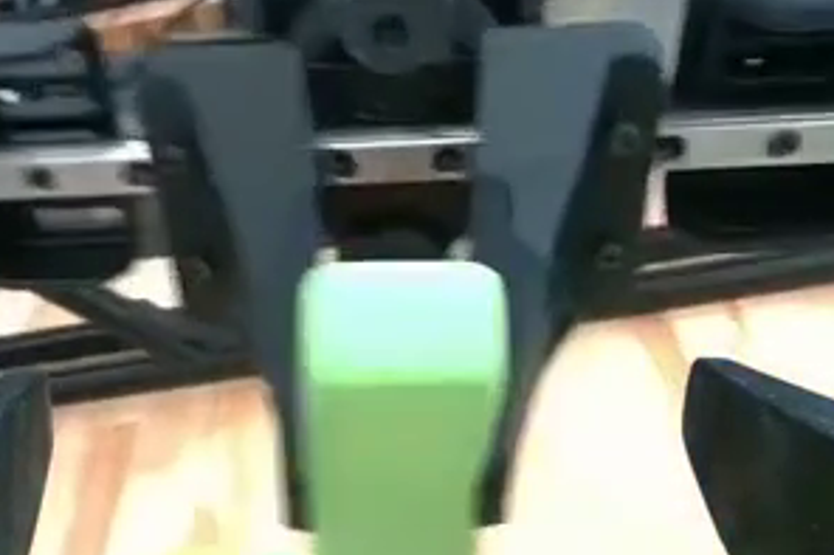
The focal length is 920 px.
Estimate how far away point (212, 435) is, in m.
0.577
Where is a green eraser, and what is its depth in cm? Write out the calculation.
Location: (404, 319)
Edge pixels: (305, 464), (483, 464)
Apparent size = 483 - 305 = 178 px
Physical size ≈ 2.0 cm
Distance = focal length * physical size / apparent size = 920 * 2.0 / 178 = 10.3 cm
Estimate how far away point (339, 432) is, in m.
0.101
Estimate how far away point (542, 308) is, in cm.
12.7
